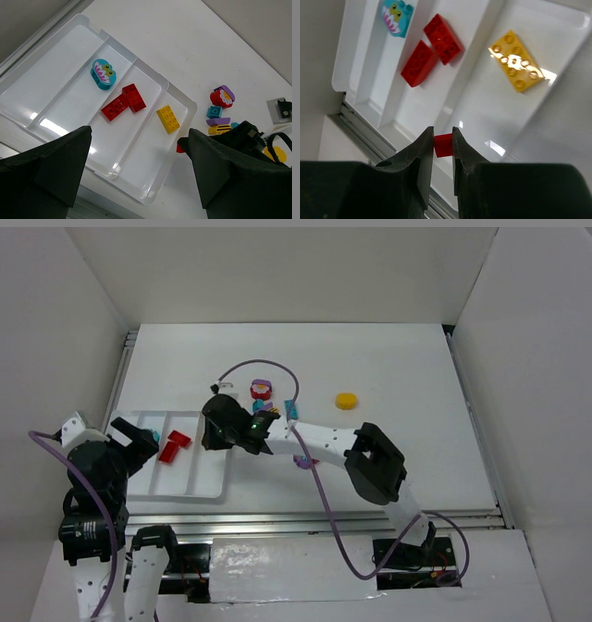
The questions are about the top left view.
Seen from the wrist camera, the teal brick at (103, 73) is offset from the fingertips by 8.6 centimetres left.
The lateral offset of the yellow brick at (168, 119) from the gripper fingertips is 5.8 centimetres right.
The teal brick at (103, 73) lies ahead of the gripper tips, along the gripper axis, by 22.3 centimetres.
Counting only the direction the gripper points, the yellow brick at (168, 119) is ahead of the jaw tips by 18.2 centimetres.
